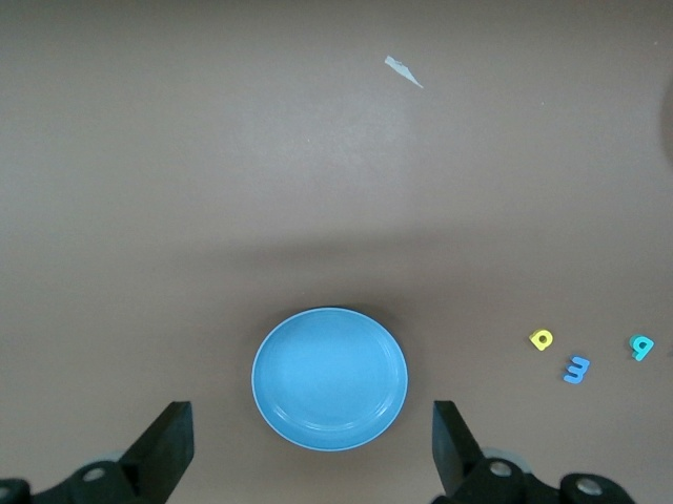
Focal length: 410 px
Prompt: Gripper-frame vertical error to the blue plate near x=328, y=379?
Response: down 5.2 inches

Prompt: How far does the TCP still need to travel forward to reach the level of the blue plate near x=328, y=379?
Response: 14.2 inches

